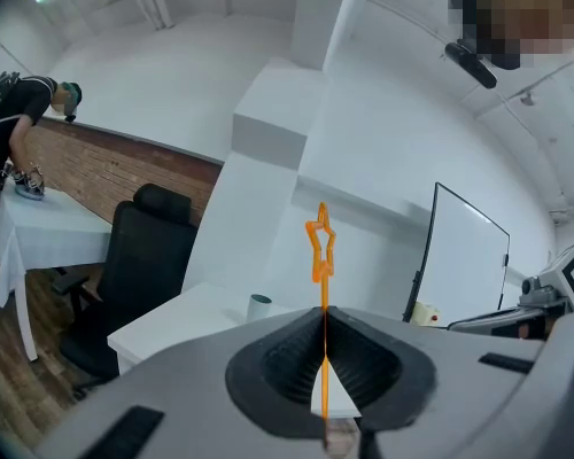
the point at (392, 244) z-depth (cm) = 108
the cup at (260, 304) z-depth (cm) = 56
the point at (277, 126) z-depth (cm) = 78
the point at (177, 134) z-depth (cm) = 99
